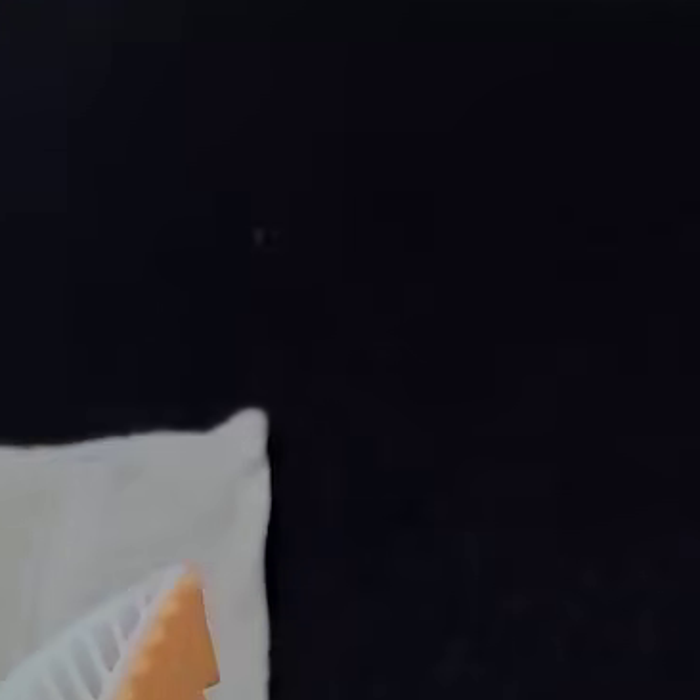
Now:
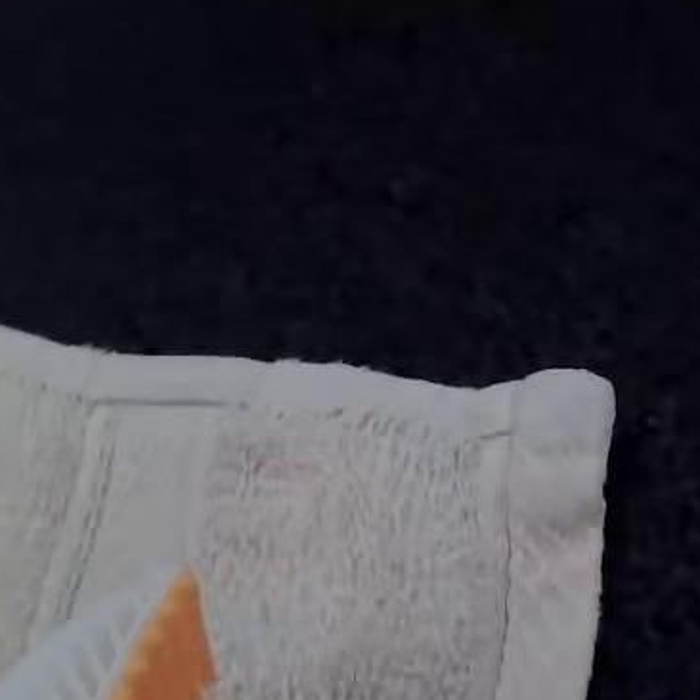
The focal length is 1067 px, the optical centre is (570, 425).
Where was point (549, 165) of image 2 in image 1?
[240, 347]
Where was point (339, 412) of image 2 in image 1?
[159, 457]
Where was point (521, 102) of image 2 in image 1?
[225, 322]
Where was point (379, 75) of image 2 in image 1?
[159, 320]
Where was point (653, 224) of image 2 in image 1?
[286, 364]
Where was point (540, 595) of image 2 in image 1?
[247, 505]
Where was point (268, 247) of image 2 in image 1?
[119, 403]
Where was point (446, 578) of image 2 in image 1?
[209, 507]
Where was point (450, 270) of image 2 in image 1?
[200, 399]
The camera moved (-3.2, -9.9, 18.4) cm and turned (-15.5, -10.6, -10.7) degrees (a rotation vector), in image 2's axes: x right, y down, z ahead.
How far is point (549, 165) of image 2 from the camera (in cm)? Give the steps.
In image 1: (240, 347)
Lens distortion: too large to triangulate
Depth by eye ≈ 17.7 cm
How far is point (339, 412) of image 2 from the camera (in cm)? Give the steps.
In image 1: (159, 457)
Lens distortion: too large to triangulate
Depth by eye ≈ 15.6 cm
